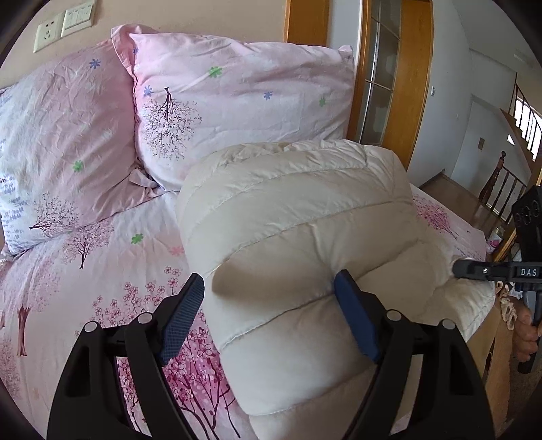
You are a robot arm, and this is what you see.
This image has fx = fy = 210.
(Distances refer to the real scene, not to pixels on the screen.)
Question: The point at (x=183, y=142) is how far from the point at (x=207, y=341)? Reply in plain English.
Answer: ~0.331 m

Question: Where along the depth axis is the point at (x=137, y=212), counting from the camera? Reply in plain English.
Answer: Estimated at 0.338 m.

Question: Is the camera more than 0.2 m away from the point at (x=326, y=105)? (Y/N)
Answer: Y

